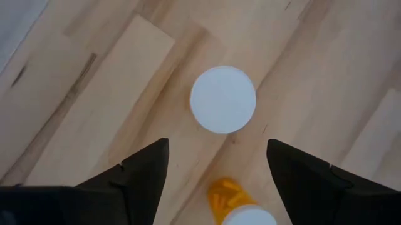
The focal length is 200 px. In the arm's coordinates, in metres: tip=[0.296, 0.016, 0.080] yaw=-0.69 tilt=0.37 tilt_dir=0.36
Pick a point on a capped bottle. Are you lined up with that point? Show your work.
Capped bottle: at (223, 99)
Going straight down, the gripper lands at: (197, 132)
Offset right in the picture ≈ 0.008 m
Offset up in the picture ≈ 0.028 m
Picture right, in the arm's axes = (cos(yaw), sin(yaw)) = (cos(-0.69), sin(-0.69)) = (0.771, -0.637)
Picture up, in the arm's axes = (-sin(yaw), cos(yaw)) = (0.637, 0.771)
Move = offset right × picture right + offset up × picture up = 0.008 × (0.771, -0.637) + 0.028 × (0.637, 0.771) = (0.024, 0.016) m
New position = tip + move = (0.296, 0.016) + (0.024, 0.016) = (0.320, 0.032) m
Length of the move = √(0.024² + 0.016²) = 0.029 m
Lined up (within 0.02 m)? 0.029 ≥ 0.02, so no
